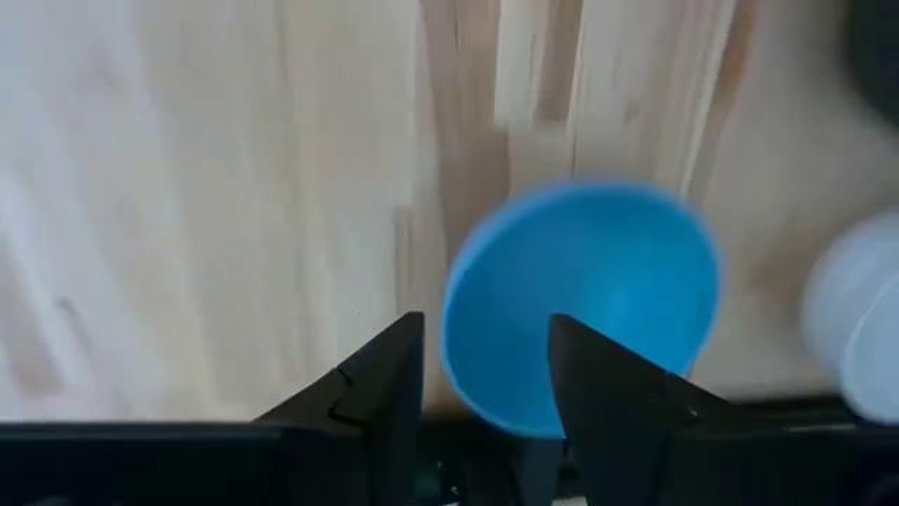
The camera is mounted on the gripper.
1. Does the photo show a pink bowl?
No.
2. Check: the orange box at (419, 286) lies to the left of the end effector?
No orange box in view, so I can't say.
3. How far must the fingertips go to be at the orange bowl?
I can't tell, because I don't see any orange bowl.
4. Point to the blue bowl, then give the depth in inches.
(583, 304), 11.5 inches
